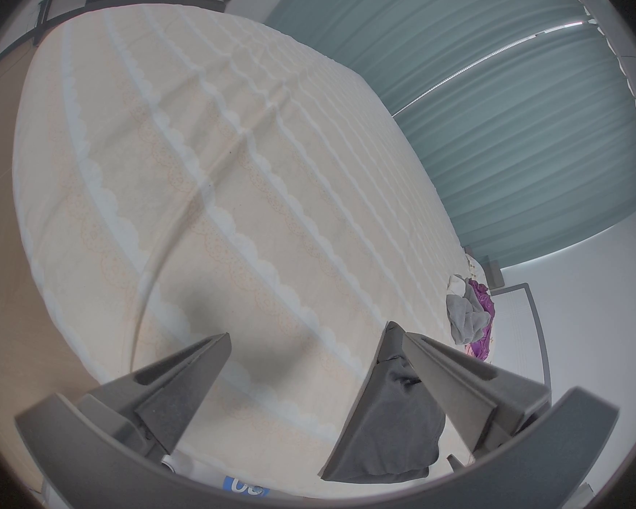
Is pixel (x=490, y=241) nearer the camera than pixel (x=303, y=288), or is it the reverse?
Pixel (x=303, y=288)
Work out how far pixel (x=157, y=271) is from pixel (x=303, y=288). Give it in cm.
12.2 cm
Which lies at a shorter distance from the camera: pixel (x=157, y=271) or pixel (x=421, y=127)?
Pixel (x=157, y=271)
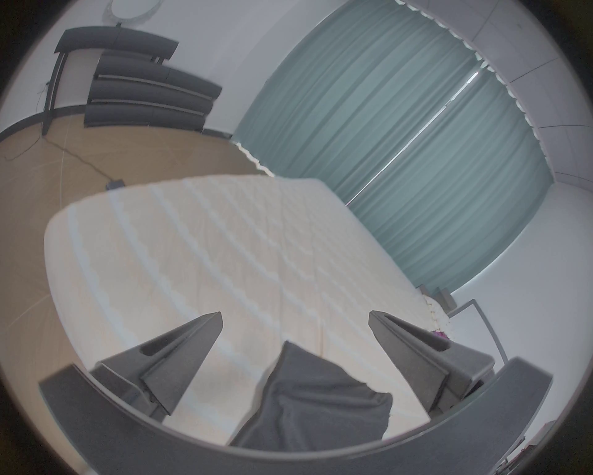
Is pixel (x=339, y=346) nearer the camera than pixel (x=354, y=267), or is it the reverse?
Pixel (x=339, y=346)
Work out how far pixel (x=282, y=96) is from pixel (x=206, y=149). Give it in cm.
102.8 cm
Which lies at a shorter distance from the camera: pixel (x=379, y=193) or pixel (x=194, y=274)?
Pixel (x=194, y=274)
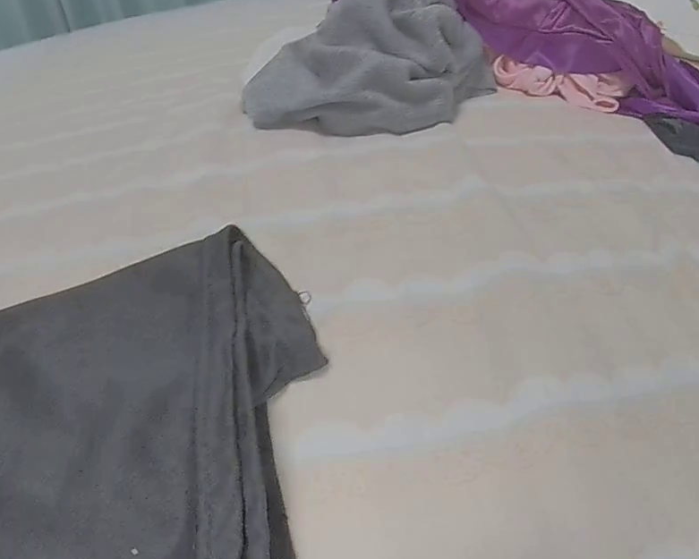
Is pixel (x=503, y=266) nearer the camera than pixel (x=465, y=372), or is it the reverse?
Pixel (x=465, y=372)
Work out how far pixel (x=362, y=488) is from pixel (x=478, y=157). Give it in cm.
26.5 cm
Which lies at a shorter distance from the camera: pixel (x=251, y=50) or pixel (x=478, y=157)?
Pixel (x=478, y=157)
